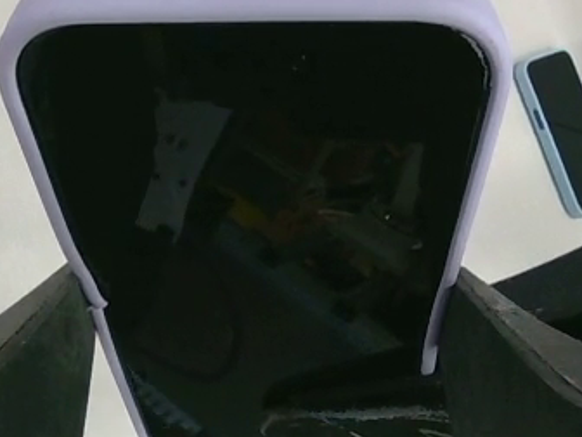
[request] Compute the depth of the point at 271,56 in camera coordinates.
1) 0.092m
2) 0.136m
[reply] 1
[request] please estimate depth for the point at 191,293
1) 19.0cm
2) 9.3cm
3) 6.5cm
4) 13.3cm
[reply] 4
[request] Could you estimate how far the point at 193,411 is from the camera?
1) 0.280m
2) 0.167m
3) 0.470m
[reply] 2
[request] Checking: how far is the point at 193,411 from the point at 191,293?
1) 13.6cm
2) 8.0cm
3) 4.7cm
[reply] 3
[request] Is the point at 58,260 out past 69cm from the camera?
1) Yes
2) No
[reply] 2
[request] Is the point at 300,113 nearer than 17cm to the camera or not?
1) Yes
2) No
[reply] 1
